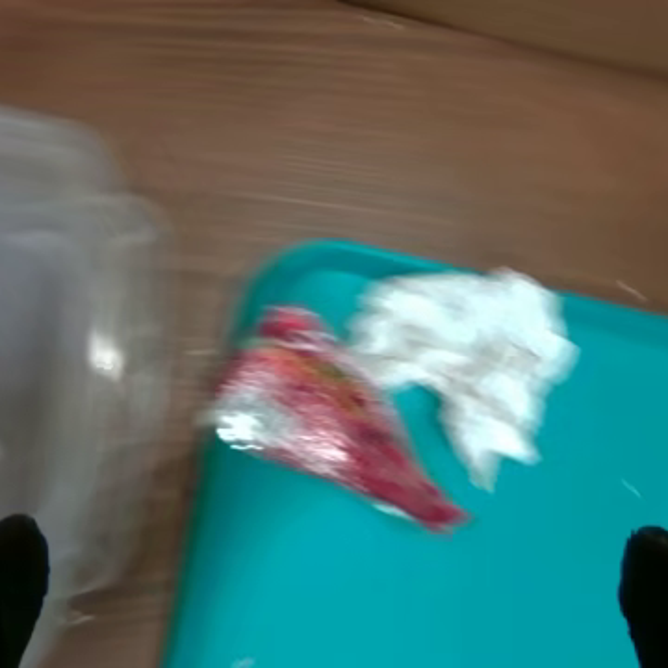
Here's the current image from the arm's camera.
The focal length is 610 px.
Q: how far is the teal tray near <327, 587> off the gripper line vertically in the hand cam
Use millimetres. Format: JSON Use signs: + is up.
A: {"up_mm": -184}
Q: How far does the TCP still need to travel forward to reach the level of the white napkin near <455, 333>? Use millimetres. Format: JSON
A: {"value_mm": 204}
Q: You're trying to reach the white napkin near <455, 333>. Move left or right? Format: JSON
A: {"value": "right"}
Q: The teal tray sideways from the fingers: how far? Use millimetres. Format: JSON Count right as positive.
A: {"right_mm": -4}
